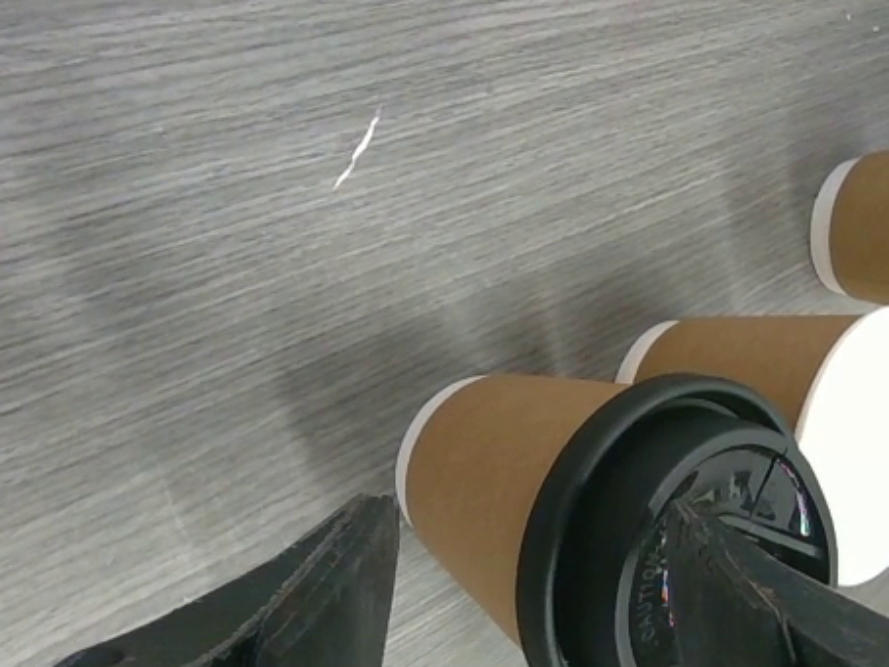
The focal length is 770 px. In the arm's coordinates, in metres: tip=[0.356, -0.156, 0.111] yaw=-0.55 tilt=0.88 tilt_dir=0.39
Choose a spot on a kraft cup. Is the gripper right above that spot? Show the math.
Kraft cup: at (533, 478)
Going straight down, the gripper lands at: (338, 426)
Error right in the picture ~ 0.014 m
Error up in the picture ~ -0.001 m
Picture right, in the arm's axes = (cos(yaw), sin(yaw)) = (cos(-0.55), sin(-0.55)) = (0.853, -0.523)
Picture up, in the arm's axes = (-sin(yaw), cos(yaw)) = (0.523, 0.853)
Move = error right * picture right + error up * picture up = 0.014 * (0.853, -0.523) + (-0.001) * (0.523, 0.853) = (0.011, -0.008) m
Goal = tip + move = (0.356, -0.156) + (0.011, -0.008) = (0.367, -0.164) m
Distance to move = sqrt(0.011**2 + (-0.008)**2) = 0.014 m
Lined up (within 0.02 m)? 0.014 < 0.02, so yes
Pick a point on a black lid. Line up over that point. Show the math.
Black lid: at (698, 439)
Going straight down, the gripper lands at: (338, 426)
Error right in the picture ~ 0.038 m
Error up in the picture ~ 0.010 m
Picture right, in the arm's axes = (cos(yaw), sin(yaw)) = (cos(-0.55), sin(-0.55)) = (0.853, -0.523)
Picture up, in the arm's axes = (-sin(yaw), cos(yaw)) = (0.523, 0.853)
Move = error right * picture right + error up * picture up = 0.038 * (0.853, -0.523) + 0.010 * (0.523, 0.853) = (0.038, -0.011) m
Goal = tip + move = (0.356, -0.156) + (0.038, -0.011) = (0.394, -0.167) m
Distance to move = sqrt(0.038**2 + (-0.011)**2) = 0.040 m
Lined up before moving (within 0.02 m)? 0.040 >= 0.02, so no
